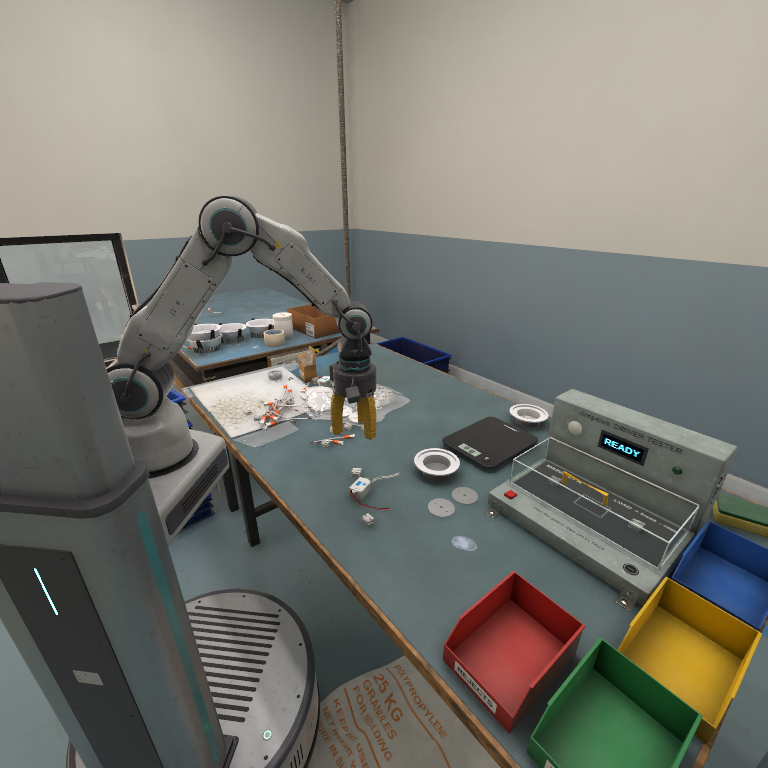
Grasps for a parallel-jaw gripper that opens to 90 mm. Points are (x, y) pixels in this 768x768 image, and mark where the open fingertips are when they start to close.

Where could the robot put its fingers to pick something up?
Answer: [[340, 493], [379, 489]]

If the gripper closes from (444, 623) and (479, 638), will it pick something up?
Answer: Yes

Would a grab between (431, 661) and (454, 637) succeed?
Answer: No

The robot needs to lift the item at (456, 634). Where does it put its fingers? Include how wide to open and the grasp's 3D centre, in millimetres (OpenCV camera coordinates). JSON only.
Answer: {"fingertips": [[540, 668], [558, 684]], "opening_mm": 27, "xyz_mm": [219, 387, 542]}

